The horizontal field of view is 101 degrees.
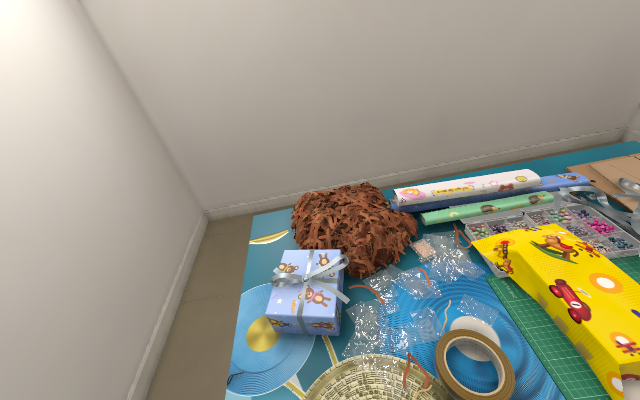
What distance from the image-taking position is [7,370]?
730mm

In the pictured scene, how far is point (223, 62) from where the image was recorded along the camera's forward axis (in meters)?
1.444

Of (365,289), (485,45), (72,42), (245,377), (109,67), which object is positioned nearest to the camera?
(245,377)

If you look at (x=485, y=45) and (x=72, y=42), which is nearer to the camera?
(x=72, y=42)

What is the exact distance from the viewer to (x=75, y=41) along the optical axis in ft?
3.854

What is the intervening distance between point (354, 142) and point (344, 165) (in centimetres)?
18.7

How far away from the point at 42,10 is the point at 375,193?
1.493 metres

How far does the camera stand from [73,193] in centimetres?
102.4

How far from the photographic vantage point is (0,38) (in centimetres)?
87.7

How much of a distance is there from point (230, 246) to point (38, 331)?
1.032m

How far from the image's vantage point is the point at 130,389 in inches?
43.23

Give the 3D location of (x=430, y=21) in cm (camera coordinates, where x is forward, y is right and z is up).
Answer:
(142.7, 60.0, 96.9)

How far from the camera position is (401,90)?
163.3cm

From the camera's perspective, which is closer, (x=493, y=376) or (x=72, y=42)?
(x=493, y=376)

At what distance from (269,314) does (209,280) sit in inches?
51.33

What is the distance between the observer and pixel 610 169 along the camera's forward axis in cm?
69.8

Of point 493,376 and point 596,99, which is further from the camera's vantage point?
point 596,99

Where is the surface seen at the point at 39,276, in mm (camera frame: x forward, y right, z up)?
(853, -911, -248)

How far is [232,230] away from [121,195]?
0.787 meters

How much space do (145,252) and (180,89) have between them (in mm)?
920

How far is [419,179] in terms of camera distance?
6.705 ft

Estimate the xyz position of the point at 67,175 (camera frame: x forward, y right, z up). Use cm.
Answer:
(101.5, -97.5, 9.5)

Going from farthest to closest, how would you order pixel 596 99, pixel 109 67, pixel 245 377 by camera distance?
pixel 596 99 > pixel 109 67 > pixel 245 377
